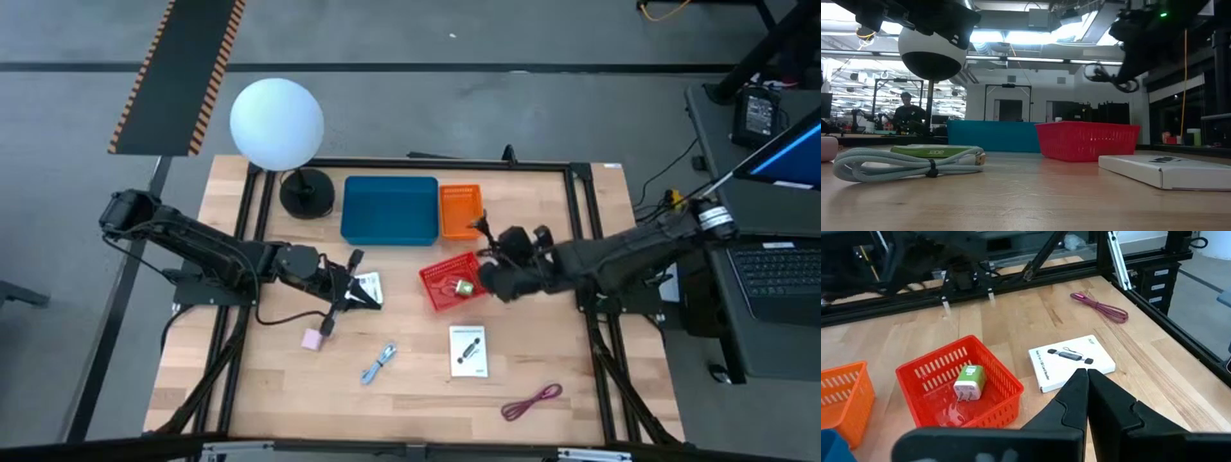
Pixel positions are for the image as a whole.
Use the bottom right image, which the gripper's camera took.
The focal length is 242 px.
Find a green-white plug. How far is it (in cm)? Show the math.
Position in the image: (970, 383)
Opposite edges: (969, 364), (969, 400)
Apparent size = 400 − 364 = 36 px
Physical size ≈ 5.0 cm
Depth = focal length × physical size / apparent size = 242 × 5.0 / 36 = 33.6 cm
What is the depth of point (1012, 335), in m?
0.466
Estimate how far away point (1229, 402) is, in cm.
31.5
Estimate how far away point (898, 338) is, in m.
0.480
